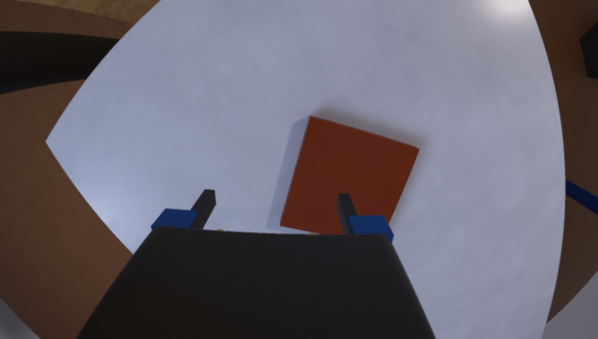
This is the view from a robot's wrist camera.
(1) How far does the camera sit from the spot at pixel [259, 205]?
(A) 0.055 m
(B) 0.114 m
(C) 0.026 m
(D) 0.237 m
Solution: (D)
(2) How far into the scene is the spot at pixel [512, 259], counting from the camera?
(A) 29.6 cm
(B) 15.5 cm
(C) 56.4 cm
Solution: (A)
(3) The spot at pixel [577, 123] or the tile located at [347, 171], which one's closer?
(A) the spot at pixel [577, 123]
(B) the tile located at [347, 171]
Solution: (B)
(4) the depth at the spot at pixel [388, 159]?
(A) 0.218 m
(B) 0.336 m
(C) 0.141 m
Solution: (A)
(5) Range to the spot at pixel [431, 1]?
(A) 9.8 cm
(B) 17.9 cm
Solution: (B)
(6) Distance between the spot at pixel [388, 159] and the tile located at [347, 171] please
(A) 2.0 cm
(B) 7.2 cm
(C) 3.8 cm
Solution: (C)
